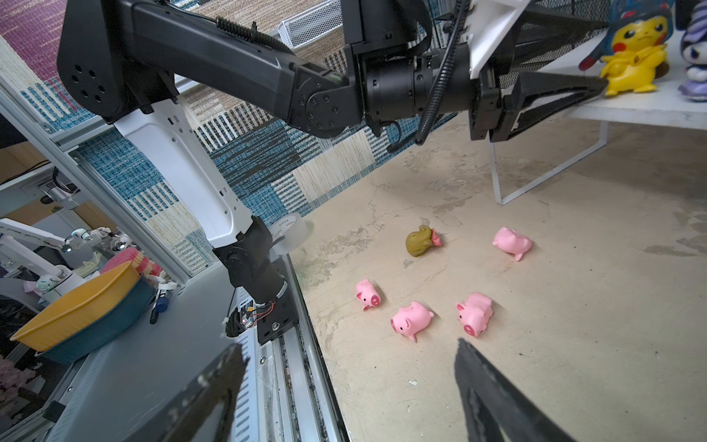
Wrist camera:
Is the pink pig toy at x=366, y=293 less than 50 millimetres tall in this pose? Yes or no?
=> Yes.
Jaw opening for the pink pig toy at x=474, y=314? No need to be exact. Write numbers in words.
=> Forty millimetres.
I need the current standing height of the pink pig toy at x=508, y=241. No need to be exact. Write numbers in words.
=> Thirty-eight millimetres.
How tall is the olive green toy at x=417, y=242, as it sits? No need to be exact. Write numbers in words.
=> Thirty-three millimetres.
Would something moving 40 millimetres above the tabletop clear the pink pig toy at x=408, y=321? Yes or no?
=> Yes.
